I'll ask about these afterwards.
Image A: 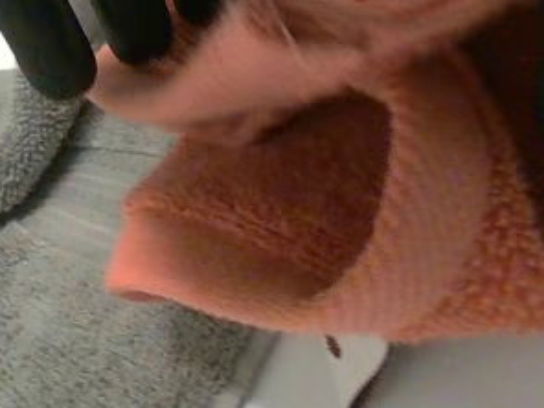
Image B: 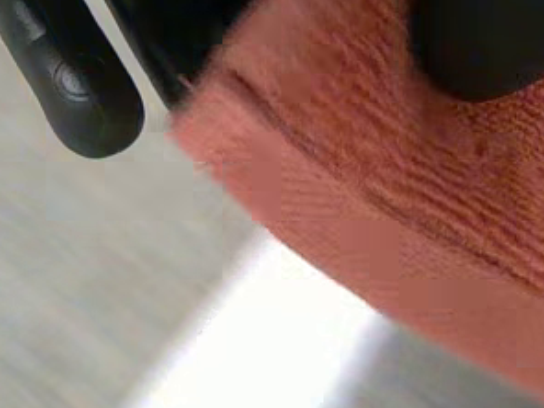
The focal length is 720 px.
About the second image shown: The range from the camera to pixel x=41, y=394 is 0.620 m.
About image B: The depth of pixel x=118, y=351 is 0.628 m.
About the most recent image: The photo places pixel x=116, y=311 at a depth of 0.620 m.
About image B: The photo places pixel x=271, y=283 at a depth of 0.579 m.
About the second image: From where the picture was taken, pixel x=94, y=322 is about 0.617 m away.
